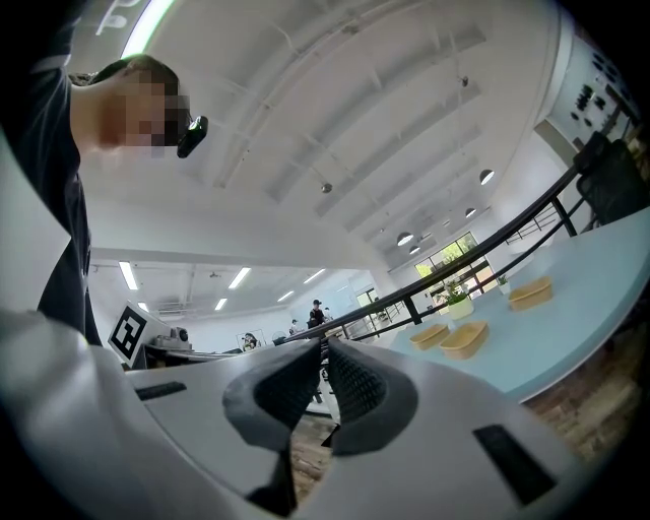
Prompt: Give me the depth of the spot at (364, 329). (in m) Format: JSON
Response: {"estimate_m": 3.94}

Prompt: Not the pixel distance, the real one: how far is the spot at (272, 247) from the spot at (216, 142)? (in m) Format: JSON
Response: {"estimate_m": 1.76}

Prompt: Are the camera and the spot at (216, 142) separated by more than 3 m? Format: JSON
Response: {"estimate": false}

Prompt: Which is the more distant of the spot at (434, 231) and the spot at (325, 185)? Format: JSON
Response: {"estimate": "spot at (434, 231)"}

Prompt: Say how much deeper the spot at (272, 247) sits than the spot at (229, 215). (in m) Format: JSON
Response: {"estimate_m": 0.45}

